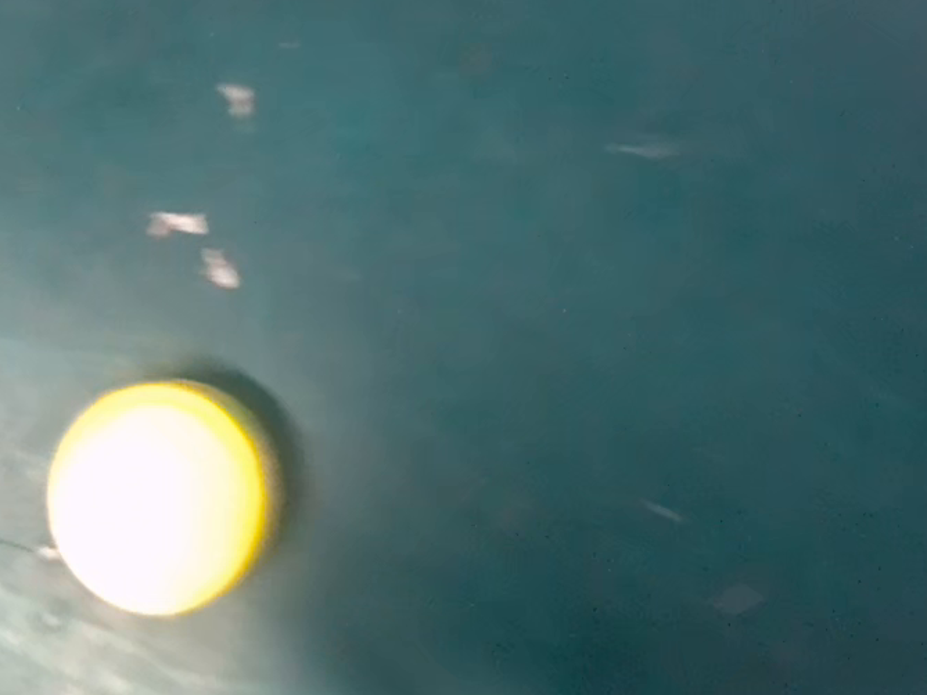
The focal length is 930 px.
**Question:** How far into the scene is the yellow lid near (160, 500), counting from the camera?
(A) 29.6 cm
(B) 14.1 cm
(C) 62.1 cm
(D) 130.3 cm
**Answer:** B

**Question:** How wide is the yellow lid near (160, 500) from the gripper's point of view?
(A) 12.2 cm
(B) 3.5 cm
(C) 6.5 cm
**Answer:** B

